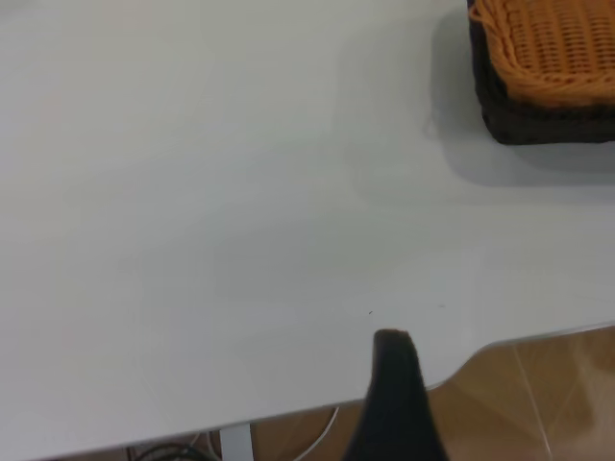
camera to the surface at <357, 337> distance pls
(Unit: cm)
Approximately 48.4cm.

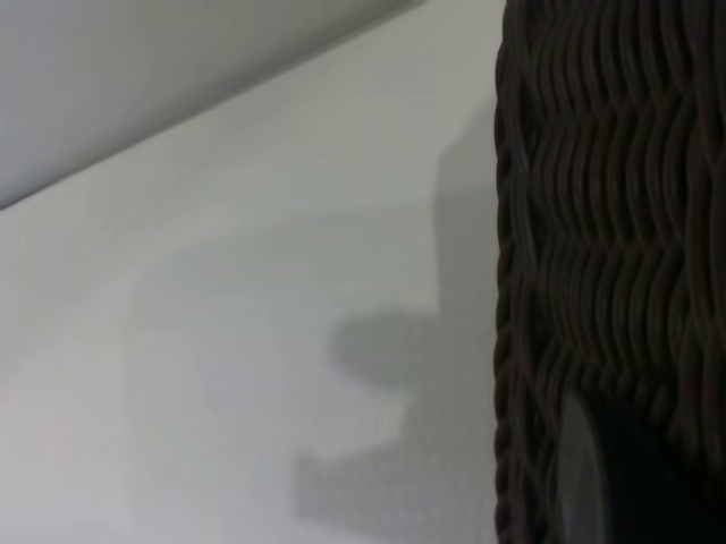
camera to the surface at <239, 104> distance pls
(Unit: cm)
Approximately 36.1cm.

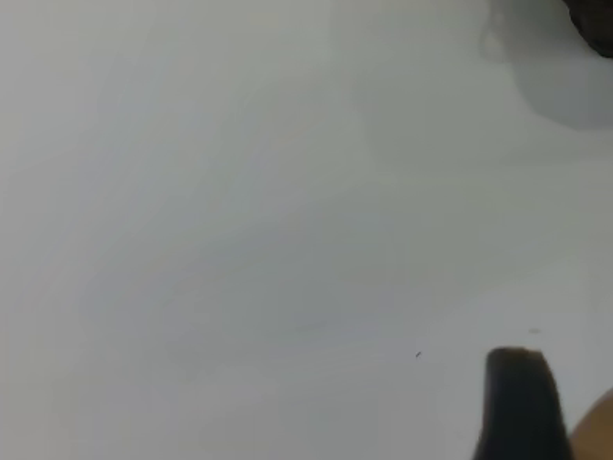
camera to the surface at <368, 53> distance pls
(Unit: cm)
Approximately 55.5cm.

